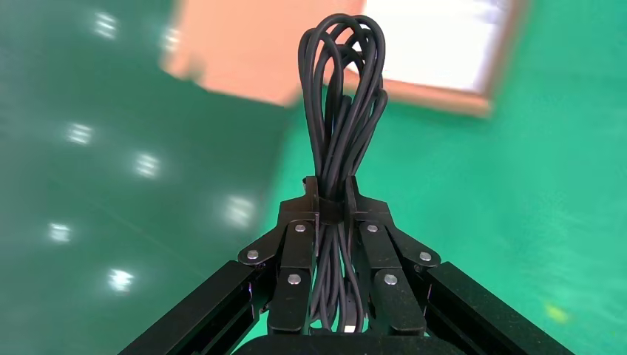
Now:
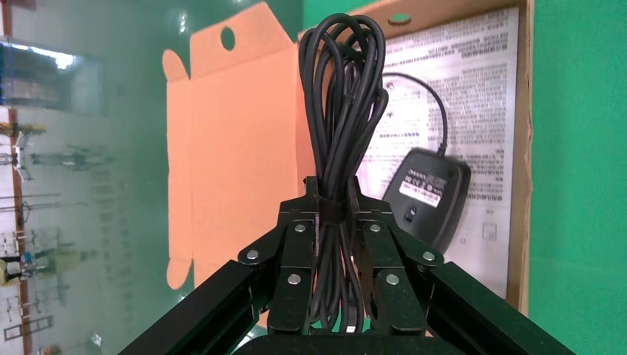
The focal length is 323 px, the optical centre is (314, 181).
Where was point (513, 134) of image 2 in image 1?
out of view
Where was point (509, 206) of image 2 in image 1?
[505, 21]
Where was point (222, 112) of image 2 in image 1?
out of view
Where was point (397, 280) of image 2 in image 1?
on the gripper
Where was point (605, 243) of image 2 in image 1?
[562, 41]
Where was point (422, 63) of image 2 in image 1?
out of view
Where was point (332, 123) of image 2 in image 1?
moved
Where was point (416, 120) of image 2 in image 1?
out of view
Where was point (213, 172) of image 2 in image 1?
out of view
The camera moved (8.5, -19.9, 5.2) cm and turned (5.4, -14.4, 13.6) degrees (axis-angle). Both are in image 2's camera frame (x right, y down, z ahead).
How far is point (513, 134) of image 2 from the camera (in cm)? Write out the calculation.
Match in image 1: out of view, so can't triangulate
Depth by eye ~ 22.8 cm
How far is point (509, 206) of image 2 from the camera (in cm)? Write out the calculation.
Match in image 1: (505, 21)
Lens distortion: small
With the camera's turn undone = (505, 21) rotated by (-5.4, 14.4, -13.6) degrees = (571, -24)
Shift in y = -24 - 206 = -230 px
Pixels from centre = -24 - 181 = -205 px
Depth = (focal length * move down - pixels from centre * move ahead) / shift = (323 * (-19.9) - (-205) * 5.2) / (-230) = (-6427.7 - (-1066)) / (-230) = -5361.7 / (-230) = 23.3 cm
